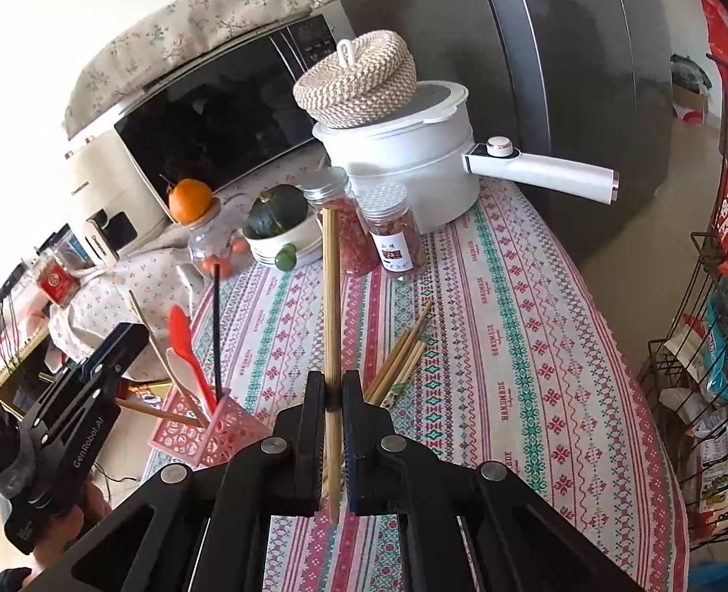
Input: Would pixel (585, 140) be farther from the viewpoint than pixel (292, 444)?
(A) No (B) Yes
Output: B
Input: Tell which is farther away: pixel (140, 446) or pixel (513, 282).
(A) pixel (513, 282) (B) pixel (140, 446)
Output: B
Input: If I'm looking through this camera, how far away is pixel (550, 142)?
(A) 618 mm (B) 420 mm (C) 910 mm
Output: B
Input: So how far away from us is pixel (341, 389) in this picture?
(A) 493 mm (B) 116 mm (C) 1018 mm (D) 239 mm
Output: B
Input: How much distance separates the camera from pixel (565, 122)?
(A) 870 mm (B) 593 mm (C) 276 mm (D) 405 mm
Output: D
